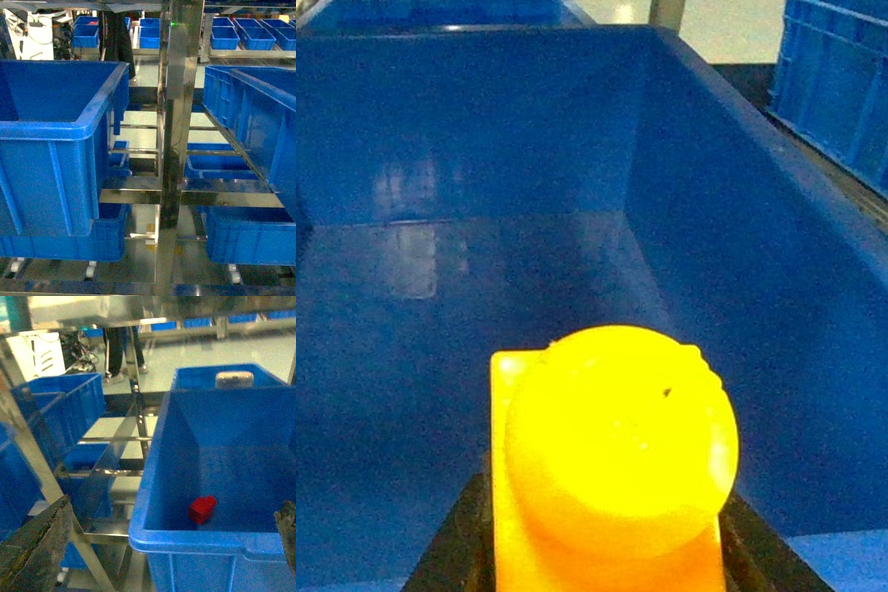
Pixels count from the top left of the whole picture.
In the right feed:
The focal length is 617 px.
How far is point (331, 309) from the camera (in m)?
0.50
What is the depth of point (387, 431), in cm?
40.6
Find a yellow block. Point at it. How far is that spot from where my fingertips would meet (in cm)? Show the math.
Where the fingertips would meet: at (588, 498), depth ≈ 10.0 cm
Yellow block: at (616, 512), depth ≈ 6.5 cm
Ahead = object depth - fingertip depth = 6.5 - 10.0 = -3.5 cm
Right of the fingertips ≈ 0.0 cm
Down from the fingertips ≈ -0.6 cm
Total distance = sqrt(ahead^2 + right^2 + down^2) = sqrt((-3.5)^2 + 0.0^2 + (-0.6)^2) = 3.6 cm
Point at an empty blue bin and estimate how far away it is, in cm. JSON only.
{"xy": [433, 302], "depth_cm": 50.8}
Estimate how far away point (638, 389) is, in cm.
7.1
